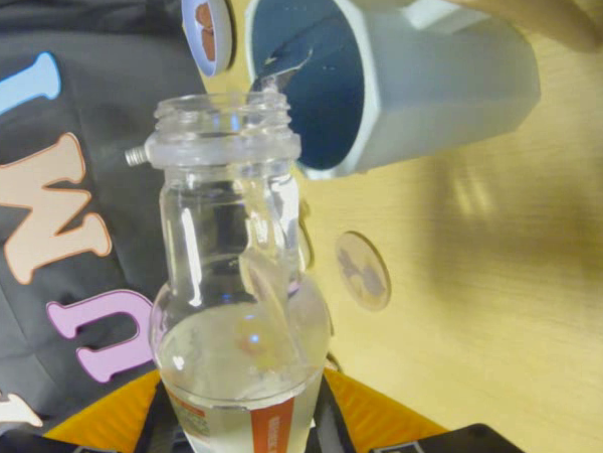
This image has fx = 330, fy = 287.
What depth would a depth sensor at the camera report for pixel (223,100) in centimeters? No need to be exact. 8
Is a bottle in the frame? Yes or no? yes
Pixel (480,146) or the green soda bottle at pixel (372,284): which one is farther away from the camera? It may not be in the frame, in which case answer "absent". absent
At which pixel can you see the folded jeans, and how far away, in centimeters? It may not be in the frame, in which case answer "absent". absent
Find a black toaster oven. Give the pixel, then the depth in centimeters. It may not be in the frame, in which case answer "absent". absent
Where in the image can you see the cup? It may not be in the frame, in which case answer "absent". (403,67)
